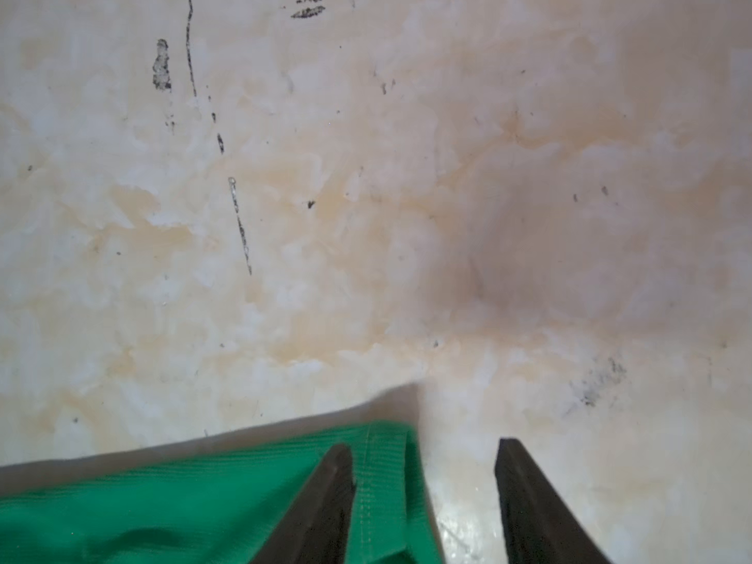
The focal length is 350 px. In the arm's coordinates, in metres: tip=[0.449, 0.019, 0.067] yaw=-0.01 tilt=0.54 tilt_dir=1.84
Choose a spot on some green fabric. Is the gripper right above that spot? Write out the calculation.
Green fabric: pixel (171, 524)
Spot straight below the gripper: (439, 409)
Offset right in the image ~ -0.124 m
Offset up in the image ~ -0.054 m
Image right, in the arm's axes = (cos(yaw), sin(yaw)) = (cos(-0.01), sin(-0.01)) = (1.000, -0.010)
Image up, in the arm's axes = (-sin(yaw), cos(yaw)) = (0.010, 1.000)
Move = offset right * image right + offset up * image up = -0.124 * (1.000, -0.010) + (-0.054) * (0.010, 1.000) = (-0.125, -0.053) m
New position = tip + move = (0.449, 0.019) + (-0.125, -0.053) = (0.324, -0.034) m
Distance to move = sqrt((-0.125)**2 + (-0.053)**2) = 0.136 m
Lined up (within 0.02 m)? 0.136 >= 0.02, so no
